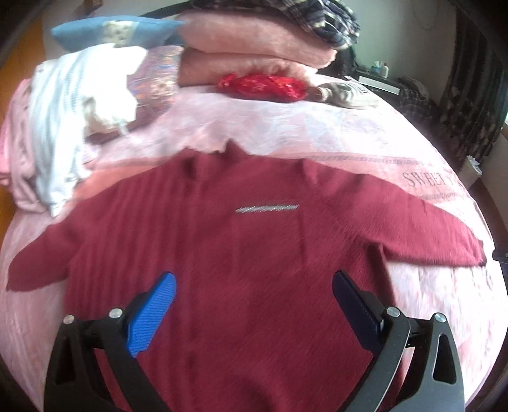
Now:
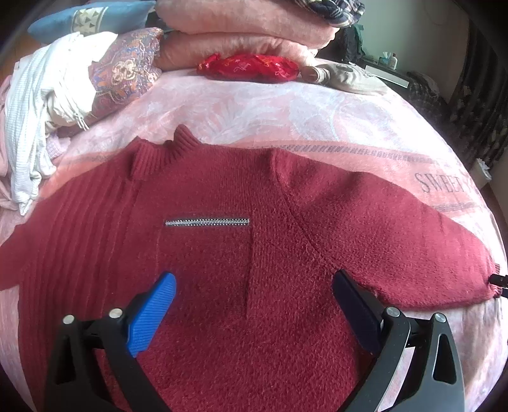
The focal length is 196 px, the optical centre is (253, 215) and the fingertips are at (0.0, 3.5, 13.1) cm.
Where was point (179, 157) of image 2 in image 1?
[234, 164]
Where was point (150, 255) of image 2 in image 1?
[228, 233]
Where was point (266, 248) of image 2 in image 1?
[310, 223]
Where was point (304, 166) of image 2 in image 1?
[325, 170]
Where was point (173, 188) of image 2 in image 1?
[235, 186]
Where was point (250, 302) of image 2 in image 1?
[304, 260]
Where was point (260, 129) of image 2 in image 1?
[287, 144]
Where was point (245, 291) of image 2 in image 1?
[300, 252]
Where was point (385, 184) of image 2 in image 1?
[380, 181]
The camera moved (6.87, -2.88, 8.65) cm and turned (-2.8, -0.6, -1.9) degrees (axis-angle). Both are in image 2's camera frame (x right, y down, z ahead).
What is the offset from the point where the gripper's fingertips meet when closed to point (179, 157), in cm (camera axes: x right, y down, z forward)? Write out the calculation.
Match in image 1: (234, 164)
Lens distortion: too large to triangulate
Estimated depth ~ 22.2 cm
Right of the camera ~ -9.1 cm
Down from the camera ~ -7.1 cm
Offset = (right, down, depth) - fingertips = (-9.1, -7.1, 22.2) - (0.0, 3.5, 13.1) = (-9.1, -10.6, 9.1) cm
Between the fingers? no
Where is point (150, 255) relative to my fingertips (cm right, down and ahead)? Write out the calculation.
Match in image 1: (228, 233)
Lens distortion: too large to triangulate
Estimated depth ~ 16.6 cm
Right of the camera ~ -9.8 cm
Down from the camera ~ 3.8 cm
Offset = (right, down, depth) - fingertips = (-9.8, 3.8, 16.6) - (0.0, 3.5, 13.1) = (-9.8, 0.3, 3.5) cm
Between the fingers? no
